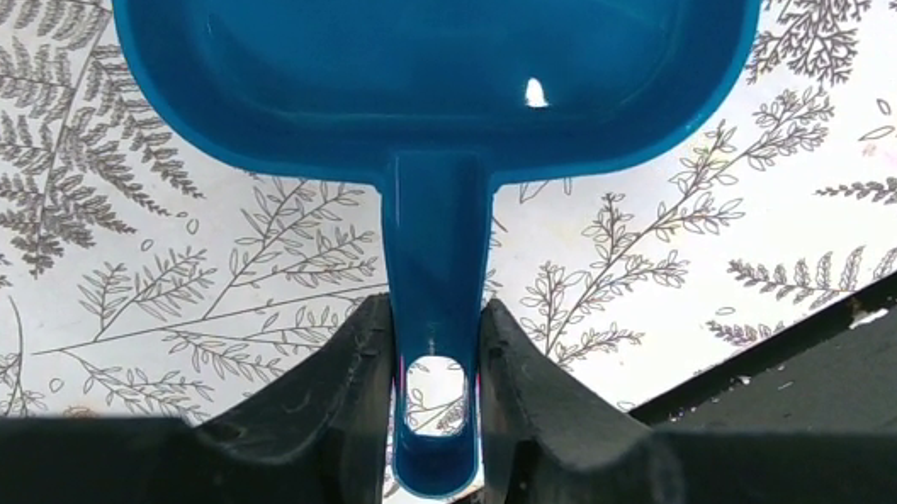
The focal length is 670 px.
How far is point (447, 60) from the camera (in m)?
0.146
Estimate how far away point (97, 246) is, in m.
0.196
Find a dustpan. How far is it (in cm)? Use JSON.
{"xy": [347, 7], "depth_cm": 14.3}
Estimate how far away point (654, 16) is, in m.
0.139
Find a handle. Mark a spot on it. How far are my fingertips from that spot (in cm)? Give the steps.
Where the fingertips would meet: pixel (433, 312), depth ≈ 14.9 cm
Handle: pixel (437, 196), depth ≈ 13.3 cm
Ahead = object depth - fingertip depth = 13.3 - 14.9 = -1.6 cm
Right of the fingertips ≈ 0.1 cm
Down from the fingertips ≈ -2.5 cm
Total distance = √(ahead² + right² + down²) = √((-1.6)² + 0.1² + (-2.5)²) = 3.0 cm
